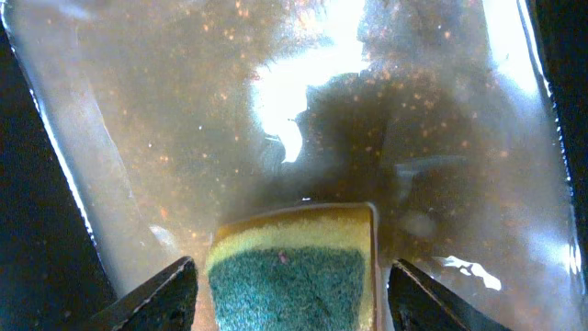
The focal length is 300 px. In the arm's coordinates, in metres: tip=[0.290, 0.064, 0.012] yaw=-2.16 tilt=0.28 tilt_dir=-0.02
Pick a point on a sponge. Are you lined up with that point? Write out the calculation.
Sponge: at (290, 266)
Where the gripper would land: (290, 273)
Offset right in the image ≈ 0.000 m
Offset up in the image ≈ 0.002 m
Image right, in the arm's axes = (cos(yaw), sin(yaw)) = (cos(-2.16), sin(-2.16)) = (-0.556, -0.831)
Image up, in the arm's axes = (-sin(yaw), cos(yaw)) = (0.831, -0.556)
Move = offset right × image right + offset up × image up = 0.000 × (-0.556, -0.831) + 0.002 × (0.831, -0.556) = (0.002, -0.001) m
New position = tip + move = (0.290, 0.064) + (0.002, -0.001) = (0.292, 0.063) m
Distance to move = √(0.002² + (-0.001)²) = 0.002 m
Lined up (within 0.02 m)? 0.002 < 0.02, so yes
